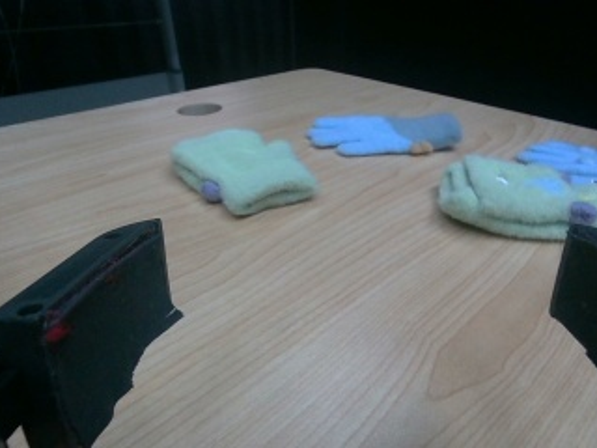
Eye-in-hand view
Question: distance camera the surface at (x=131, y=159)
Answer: I'd estimate 34.5 centimetres.

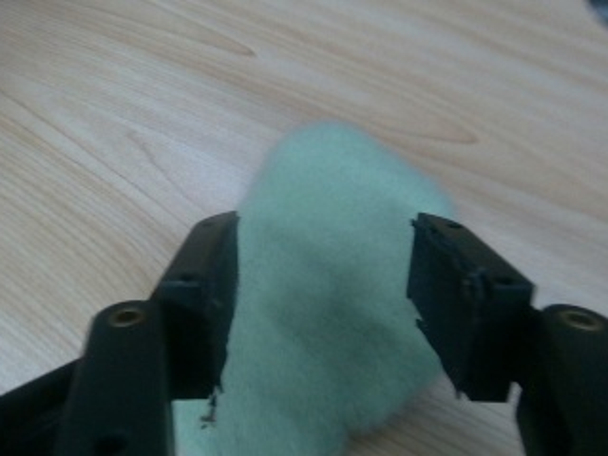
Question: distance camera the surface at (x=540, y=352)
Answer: I'd estimate 6.6 centimetres.

